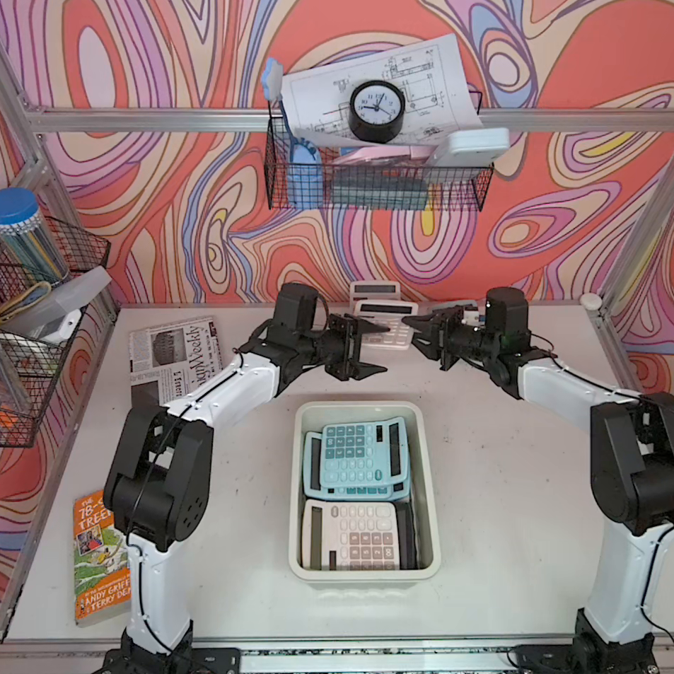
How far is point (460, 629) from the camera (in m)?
0.798
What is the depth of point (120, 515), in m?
0.538
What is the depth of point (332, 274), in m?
1.201
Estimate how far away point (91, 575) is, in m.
0.796
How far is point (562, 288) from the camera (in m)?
1.250
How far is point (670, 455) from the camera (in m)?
0.544
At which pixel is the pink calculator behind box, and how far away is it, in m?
(336, 534), 0.798 m
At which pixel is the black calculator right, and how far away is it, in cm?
(406, 520), 81.3 cm
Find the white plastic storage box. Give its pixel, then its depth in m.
(363, 513), 0.820 m
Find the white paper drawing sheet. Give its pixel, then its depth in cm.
(431, 78), 84.4 cm
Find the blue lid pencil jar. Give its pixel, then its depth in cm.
(14, 211), 70.2 cm
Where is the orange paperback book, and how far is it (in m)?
(102, 588), 0.783 m
